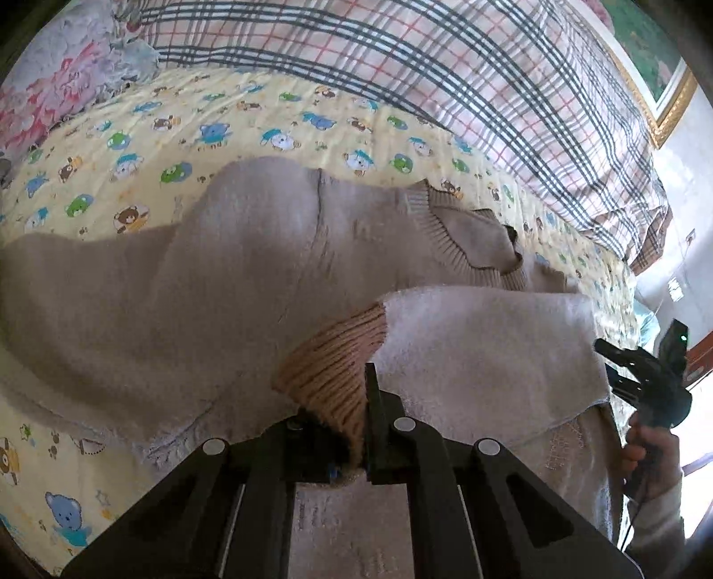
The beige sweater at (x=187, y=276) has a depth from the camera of 0.13 m.
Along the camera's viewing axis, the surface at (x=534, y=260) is 0.31 m out.
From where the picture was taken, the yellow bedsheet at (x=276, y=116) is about 0.23 m away.
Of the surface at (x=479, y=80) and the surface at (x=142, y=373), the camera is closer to the surface at (x=142, y=373).
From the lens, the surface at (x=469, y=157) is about 0.32 m away.
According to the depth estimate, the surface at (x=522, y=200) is 0.36 m from the camera.
